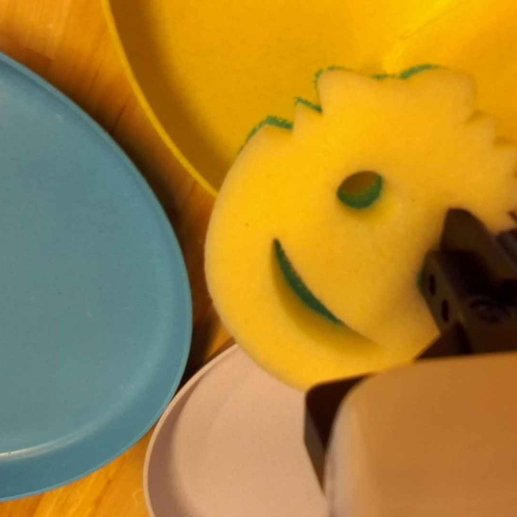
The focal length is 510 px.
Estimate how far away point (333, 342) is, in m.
0.16
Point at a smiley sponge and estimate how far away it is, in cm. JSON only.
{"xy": [385, 117], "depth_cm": 13.5}
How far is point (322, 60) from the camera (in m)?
0.20
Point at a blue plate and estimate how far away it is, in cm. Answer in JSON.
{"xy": [5, 315], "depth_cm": 24.7}
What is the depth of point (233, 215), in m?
0.14
